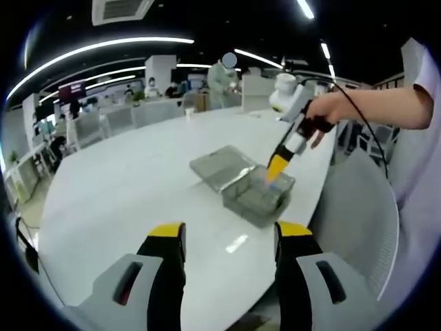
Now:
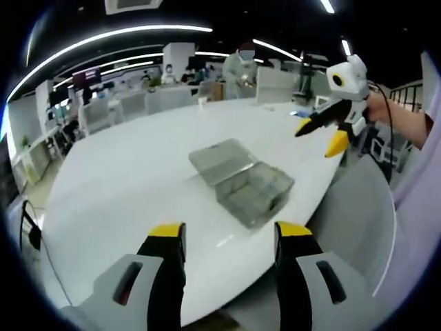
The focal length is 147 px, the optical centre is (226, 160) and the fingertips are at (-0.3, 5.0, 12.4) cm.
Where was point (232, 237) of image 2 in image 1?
[243, 240]
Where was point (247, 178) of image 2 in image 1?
[249, 181]
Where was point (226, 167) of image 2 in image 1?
[228, 173]
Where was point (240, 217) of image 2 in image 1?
[250, 218]
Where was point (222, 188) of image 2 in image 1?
[227, 193]
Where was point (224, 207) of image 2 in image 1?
[232, 210]
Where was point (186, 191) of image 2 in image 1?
[190, 199]
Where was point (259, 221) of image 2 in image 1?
[269, 219]
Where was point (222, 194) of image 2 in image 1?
[229, 198]
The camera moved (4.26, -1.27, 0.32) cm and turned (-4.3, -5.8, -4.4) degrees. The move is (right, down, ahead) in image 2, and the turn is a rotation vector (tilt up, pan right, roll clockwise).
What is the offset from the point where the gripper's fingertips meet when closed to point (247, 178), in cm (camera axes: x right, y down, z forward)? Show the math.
Same point in image 1: (249, 181)
Lens distortion: small
With the camera's turn undone = (249, 181) rotated by (4.3, 5.8, 4.4) degrees = (263, 172)
Shift in x = 263 - 247 = 16 px
Pixels from centre = 263 - 226 = 37 px
Depth = (focal length * move right - pixels from centre * move ahead) / shift = (147 * 4.26 - 37 * 0.32) / 16 = (626.22 - 11.84) / 16 = 614.38 / 16 = 38.4 cm
Right of the camera: about 5.7 cm
Down from the camera: about 4.7 cm
From the fingertips = (right, down, depth) - fingertips = (5.7, 4.7, 38.4) - (-0.3, 5.0, 12.4) = (6.0, -0.3, 26.0) cm
Would closing now pinch that exact spot? no
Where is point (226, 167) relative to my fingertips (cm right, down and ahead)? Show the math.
Same point in image 1: (228, 173)
Lens distortion: small
With the camera's turn undone = (228, 173) rotated by (4.3, 5.8, 4.4) degrees = (242, 163)
Shift in x = 242 - 226 = 16 px
Pixels from centre = 242 - 226 = 16 px
Depth = (focal length * move right - pixels from centre * move ahead) / shift = (147 * 4.26 - 16 * 0.32) / 16 = (626.22 - 5.12) / 16 = 621.1 / 16 = 38.8 cm
Right of the camera: about 0.0 cm
Down from the camera: about 2.0 cm
From the fingertips = (right, down, depth) - fingertips = (0.0, 2.0, 38.8) - (-0.3, 5.0, 12.4) = (0.3, -3.0, 26.4) cm
Would closing now pinch that exact spot? no
